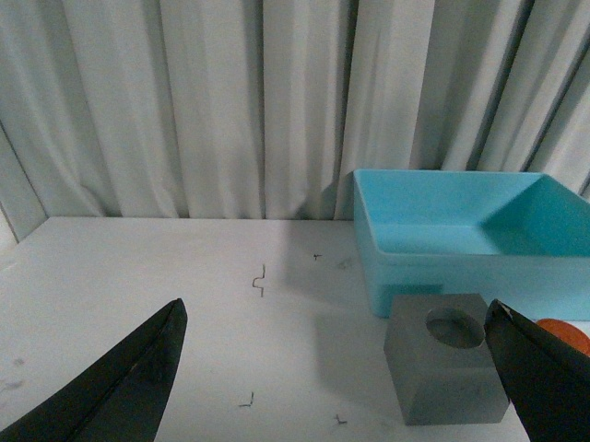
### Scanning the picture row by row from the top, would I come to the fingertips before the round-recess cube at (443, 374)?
yes

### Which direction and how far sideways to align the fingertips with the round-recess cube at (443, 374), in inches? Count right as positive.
+4.4

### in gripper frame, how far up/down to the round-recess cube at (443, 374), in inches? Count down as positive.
+7.2

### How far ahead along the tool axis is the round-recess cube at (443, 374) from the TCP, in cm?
11.9

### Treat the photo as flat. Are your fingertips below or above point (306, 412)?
above

